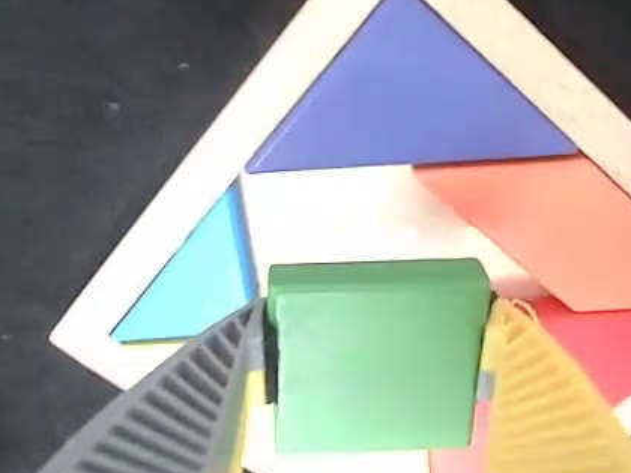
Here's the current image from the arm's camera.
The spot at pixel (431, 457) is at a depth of 170 mm.
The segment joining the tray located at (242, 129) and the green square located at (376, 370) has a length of 54 mm.
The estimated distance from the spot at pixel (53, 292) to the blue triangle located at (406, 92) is 92 mm.
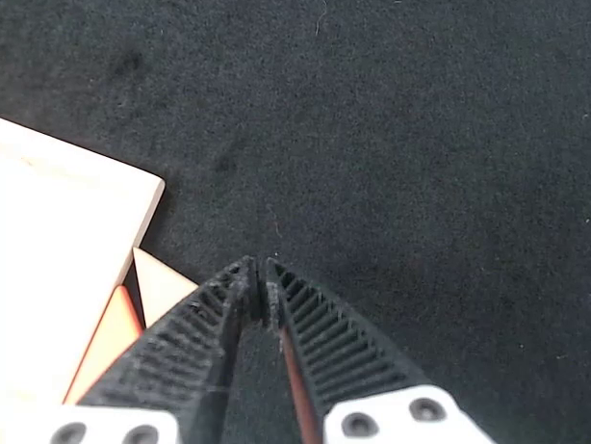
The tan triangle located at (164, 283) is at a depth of 159 mm.
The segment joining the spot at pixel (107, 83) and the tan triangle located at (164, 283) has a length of 85 mm.
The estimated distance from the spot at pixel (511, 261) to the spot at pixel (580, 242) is 33 mm.
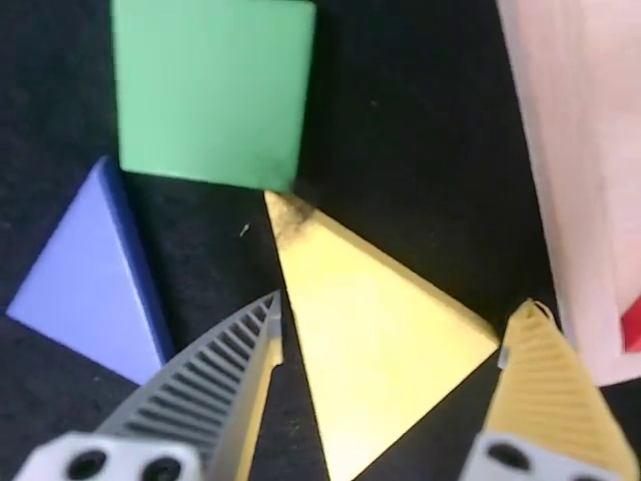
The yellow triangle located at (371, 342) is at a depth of 114 mm.
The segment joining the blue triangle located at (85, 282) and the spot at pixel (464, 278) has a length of 88 mm.
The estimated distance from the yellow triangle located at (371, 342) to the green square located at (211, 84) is 71 mm.
